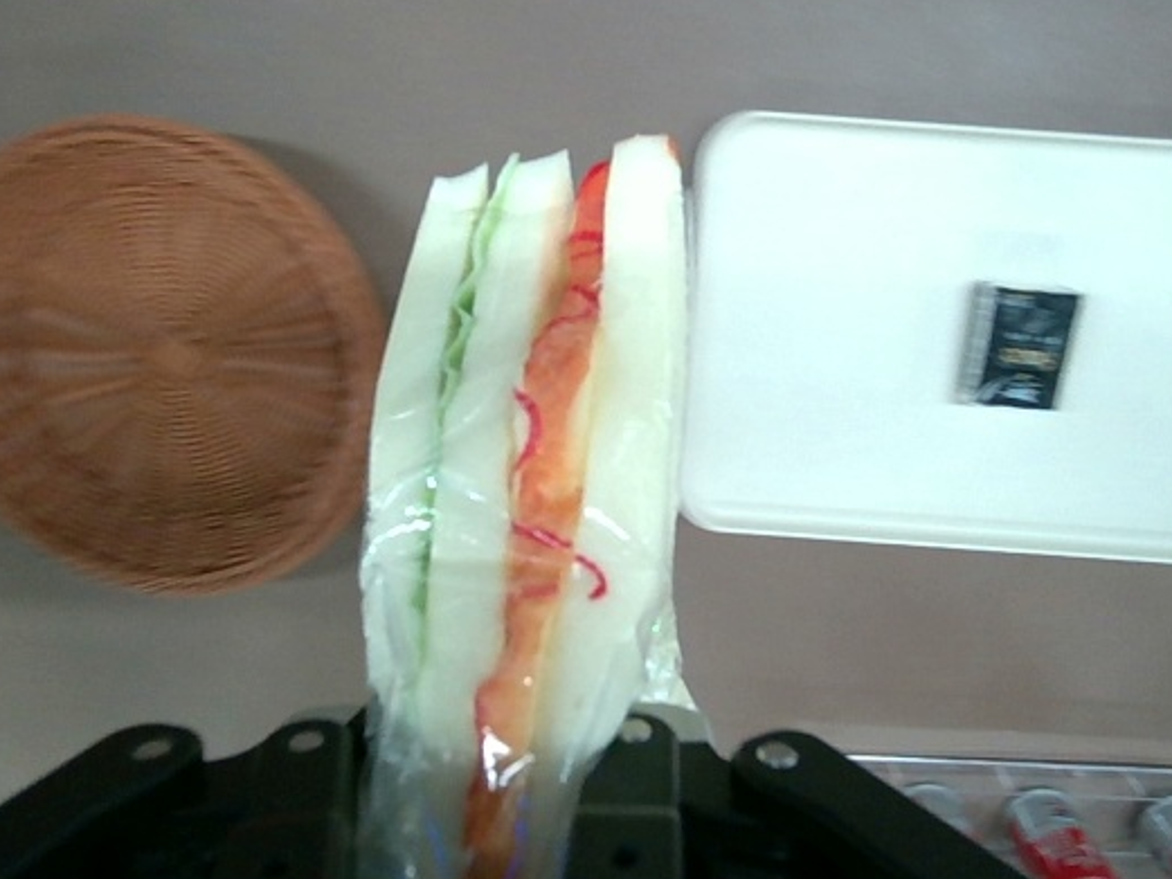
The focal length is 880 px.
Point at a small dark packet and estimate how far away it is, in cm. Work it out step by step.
Position in the image: (1022, 342)
Endpoints: (1008, 406), (1027, 291)
Size in the image = sqrt((1027 - 1008)^2 + (406 - 291)^2) = 117 px
Physical size ≈ 7.3 cm
Depth = focal length * physical size / size in the image = 880 * 7.3 / 117 = 54.9 cm
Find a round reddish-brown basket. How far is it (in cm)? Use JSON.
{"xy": [129, 354], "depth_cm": 55.8}
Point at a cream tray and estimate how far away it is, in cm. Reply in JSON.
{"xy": [849, 342], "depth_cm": 54.5}
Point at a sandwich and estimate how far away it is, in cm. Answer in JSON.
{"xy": [534, 477], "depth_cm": 13.2}
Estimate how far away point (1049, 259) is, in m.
0.527
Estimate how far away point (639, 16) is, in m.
0.507
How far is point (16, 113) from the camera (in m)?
0.537
